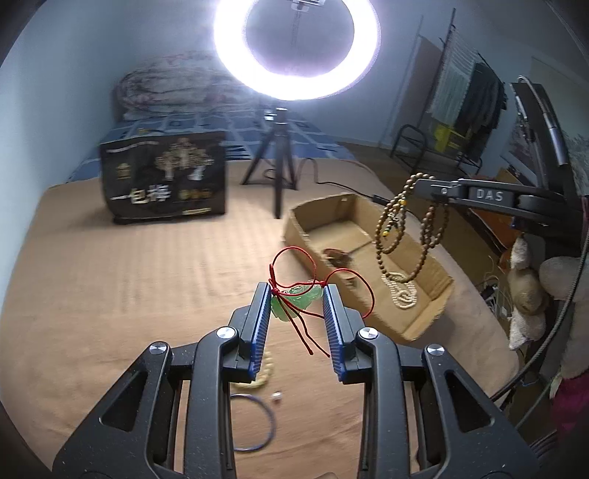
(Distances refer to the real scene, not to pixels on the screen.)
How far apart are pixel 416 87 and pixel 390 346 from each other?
250.3 centimetres

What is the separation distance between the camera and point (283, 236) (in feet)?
1.264

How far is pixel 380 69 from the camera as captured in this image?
1483 mm

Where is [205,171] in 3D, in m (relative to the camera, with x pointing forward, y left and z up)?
(0.353, 0.150, 0.104)

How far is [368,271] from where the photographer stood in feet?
1.199

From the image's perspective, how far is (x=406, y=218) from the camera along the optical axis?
534 millimetres

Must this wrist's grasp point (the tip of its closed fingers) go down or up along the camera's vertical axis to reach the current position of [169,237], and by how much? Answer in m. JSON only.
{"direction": "up", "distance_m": 0.027}

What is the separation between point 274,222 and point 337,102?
1657 mm

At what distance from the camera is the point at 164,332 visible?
0.750 feet

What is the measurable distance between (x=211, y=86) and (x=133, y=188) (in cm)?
82.9

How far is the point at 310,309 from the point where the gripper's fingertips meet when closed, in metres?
0.185

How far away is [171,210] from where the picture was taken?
0.359m

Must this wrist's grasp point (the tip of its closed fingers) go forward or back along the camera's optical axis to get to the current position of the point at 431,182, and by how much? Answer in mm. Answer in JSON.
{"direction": "forward", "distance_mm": 41}

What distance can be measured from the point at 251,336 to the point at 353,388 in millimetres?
230

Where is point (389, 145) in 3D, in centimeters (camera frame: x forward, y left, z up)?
(211.6, -99.0, 91.0)

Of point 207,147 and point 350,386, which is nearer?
point 350,386

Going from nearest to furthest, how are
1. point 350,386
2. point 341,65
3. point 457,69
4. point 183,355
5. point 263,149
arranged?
point 183,355 < point 350,386 < point 341,65 < point 263,149 < point 457,69

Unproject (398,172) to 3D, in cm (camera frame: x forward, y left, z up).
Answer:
(168.8, -85.6, 49.0)

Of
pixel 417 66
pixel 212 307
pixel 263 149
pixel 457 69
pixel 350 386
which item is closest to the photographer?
pixel 350 386

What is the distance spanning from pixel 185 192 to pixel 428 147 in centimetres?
207.0

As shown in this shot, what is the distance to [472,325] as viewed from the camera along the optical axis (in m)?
0.315

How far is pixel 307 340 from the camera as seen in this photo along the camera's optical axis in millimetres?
265

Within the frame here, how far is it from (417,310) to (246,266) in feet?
0.934

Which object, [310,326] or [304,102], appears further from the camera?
[304,102]

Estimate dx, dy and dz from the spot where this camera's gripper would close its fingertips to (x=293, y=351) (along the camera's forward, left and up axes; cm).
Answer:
(12.1, 0.2, -11.1)

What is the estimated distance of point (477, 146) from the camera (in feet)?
5.755
